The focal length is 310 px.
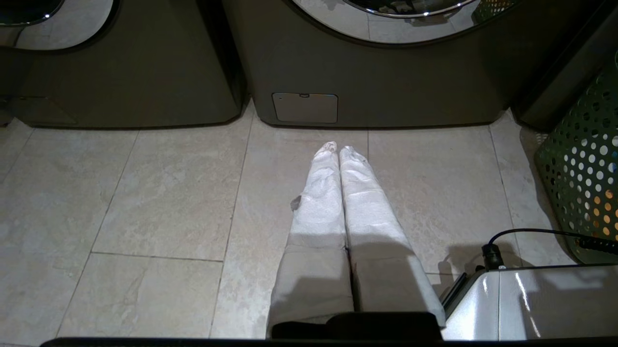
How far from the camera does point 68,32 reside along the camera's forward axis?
23.82 inches

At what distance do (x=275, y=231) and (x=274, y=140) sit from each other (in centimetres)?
26.0

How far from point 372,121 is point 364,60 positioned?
0.211 metres

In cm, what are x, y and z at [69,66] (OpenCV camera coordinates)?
(-53.6, -24.7, 68.6)

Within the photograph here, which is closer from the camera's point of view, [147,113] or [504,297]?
[504,297]

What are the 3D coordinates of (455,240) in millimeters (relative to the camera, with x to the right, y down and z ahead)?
(329, 145, 711)

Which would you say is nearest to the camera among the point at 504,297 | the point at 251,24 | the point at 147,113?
the point at 504,297

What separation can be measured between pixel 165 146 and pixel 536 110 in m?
0.988

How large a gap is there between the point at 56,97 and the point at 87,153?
0.165 metres

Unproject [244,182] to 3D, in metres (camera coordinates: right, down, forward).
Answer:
(-0.172, 0.013, 0.809)

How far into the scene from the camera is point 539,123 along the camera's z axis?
0.818 meters

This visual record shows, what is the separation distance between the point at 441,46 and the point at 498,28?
101mm

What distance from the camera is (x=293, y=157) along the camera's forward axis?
0.838 metres

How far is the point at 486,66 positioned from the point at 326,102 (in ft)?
1.165

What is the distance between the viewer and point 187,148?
0.865m

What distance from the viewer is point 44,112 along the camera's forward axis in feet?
2.742

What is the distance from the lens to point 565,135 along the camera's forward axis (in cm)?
67.7

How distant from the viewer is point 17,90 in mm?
768

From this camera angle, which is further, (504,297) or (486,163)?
(486,163)

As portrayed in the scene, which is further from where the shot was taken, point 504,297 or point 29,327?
point 29,327

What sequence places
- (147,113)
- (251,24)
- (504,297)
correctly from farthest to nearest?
(147,113) → (251,24) → (504,297)

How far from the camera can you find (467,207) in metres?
0.747

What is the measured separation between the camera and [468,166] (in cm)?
80.2
